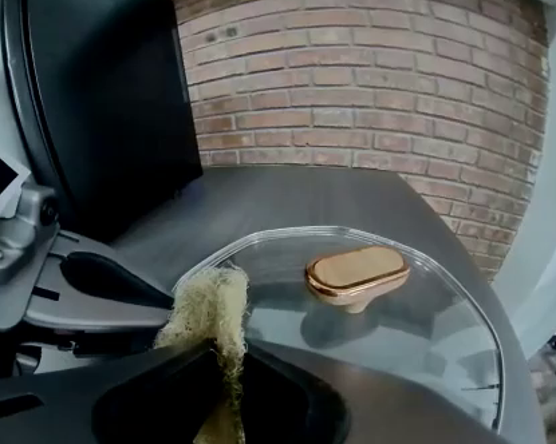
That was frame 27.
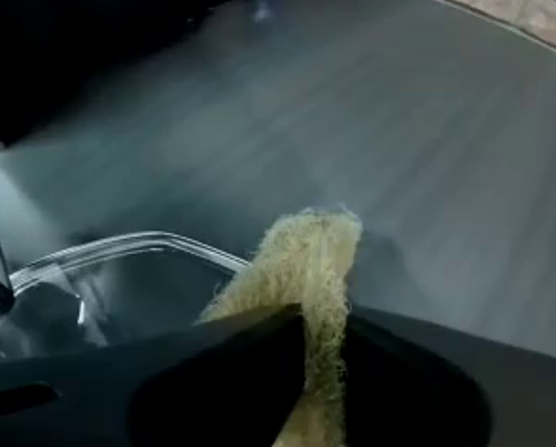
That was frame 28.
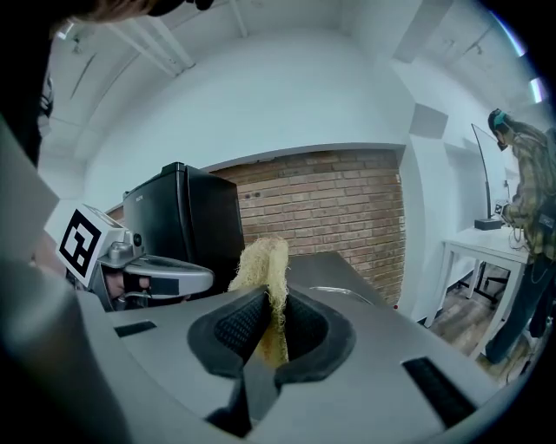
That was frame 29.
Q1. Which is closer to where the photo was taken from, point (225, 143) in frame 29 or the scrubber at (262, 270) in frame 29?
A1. the scrubber at (262, 270) in frame 29

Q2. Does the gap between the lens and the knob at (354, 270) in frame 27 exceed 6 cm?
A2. yes

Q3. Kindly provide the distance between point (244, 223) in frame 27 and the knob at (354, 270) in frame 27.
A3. 22.8 cm

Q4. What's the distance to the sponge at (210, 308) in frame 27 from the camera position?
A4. 10.2 cm

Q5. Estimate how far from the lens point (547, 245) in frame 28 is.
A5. 12.9 cm

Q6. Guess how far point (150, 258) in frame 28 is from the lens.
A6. 15.9 cm

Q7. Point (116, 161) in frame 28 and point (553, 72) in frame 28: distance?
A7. 43.6 cm

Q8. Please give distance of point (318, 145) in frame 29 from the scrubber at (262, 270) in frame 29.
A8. 79.9 cm

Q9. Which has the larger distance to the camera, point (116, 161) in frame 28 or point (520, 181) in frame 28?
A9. point (116, 161) in frame 28

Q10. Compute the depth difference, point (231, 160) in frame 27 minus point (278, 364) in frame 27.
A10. 63.1 cm

